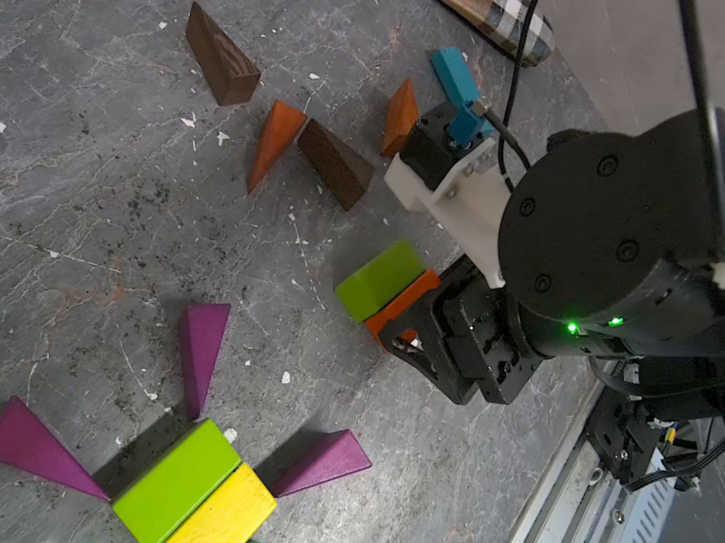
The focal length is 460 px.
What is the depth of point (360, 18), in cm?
43.5
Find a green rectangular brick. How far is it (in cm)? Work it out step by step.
Location: (195, 465)
Opposite edges: (157, 462), (198, 506)
Size in the image = sqrt((198 - 157)^2 + (506 - 462)^2) = 60 px
Actual size: about 2.9 cm
Depth = focal length * actual size / size in the image = 460 * 2.9 / 60 = 22.2 cm
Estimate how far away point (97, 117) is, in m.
0.294
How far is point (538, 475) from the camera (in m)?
0.378
